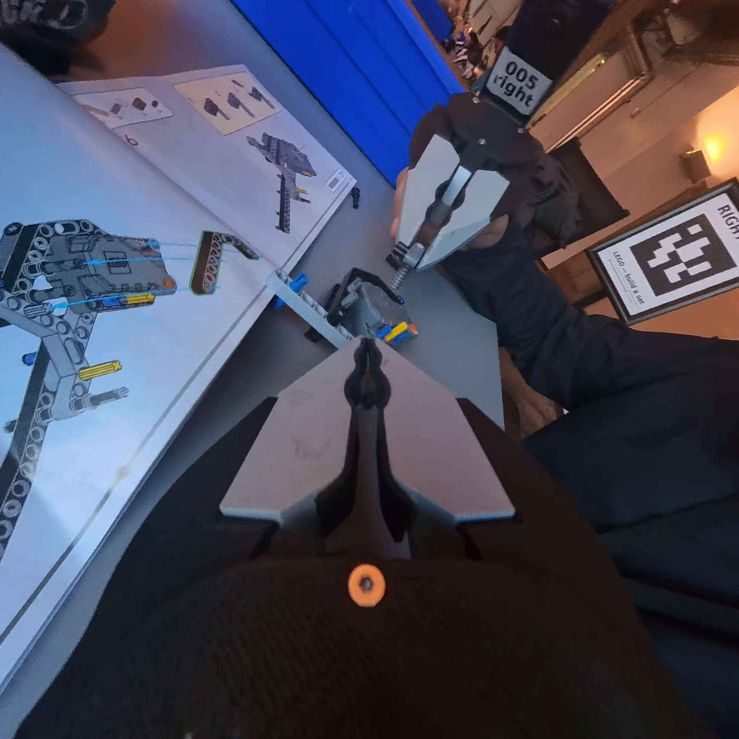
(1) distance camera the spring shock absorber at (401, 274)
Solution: About 200 millimetres
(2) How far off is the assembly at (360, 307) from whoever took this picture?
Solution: About 171 millimetres
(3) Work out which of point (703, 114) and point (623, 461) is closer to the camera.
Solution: Point (623, 461)
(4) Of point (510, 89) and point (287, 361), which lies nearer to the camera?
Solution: Point (287, 361)
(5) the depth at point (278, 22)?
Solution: About 297 millimetres
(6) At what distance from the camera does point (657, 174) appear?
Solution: About 4270 millimetres
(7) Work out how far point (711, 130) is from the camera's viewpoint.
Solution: About 3845 millimetres
